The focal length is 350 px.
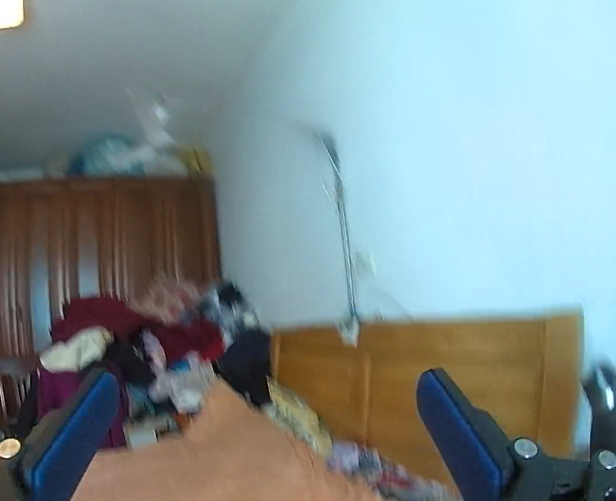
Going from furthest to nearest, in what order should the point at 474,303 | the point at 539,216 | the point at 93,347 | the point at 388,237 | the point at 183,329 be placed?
the point at 183,329
the point at 93,347
the point at 388,237
the point at 474,303
the point at 539,216

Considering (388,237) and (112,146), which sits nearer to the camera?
(388,237)

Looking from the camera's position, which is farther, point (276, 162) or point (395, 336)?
point (276, 162)

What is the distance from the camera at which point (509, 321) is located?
725 millimetres

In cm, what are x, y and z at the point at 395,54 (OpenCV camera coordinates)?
(31.1, -66.2, 102.6)

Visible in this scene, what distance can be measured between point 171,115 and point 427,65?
181.3 centimetres

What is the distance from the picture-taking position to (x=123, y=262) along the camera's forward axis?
7.126 feet

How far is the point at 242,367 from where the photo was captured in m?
1.64

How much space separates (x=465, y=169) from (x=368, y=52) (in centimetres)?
59.7

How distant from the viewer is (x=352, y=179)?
126.9cm

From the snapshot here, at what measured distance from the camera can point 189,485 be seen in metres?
0.91

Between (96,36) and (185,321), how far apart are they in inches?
66.45

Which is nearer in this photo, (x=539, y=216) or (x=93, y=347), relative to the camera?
(x=539, y=216)

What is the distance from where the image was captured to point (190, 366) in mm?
1731

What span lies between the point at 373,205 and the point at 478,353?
0.61 meters

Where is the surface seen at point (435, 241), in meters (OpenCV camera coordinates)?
(0.371, -0.032, 0.972)

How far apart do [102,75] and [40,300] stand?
150.0 centimetres

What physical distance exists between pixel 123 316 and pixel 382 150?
1.67m

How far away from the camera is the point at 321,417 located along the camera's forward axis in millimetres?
1279

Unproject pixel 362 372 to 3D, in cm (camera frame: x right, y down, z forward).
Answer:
(19.3, 41.2, 113.4)

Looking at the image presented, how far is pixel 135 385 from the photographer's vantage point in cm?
160.6

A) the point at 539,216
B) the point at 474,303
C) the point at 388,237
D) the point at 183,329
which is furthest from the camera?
the point at 183,329

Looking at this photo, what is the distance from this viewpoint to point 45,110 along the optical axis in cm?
161.3
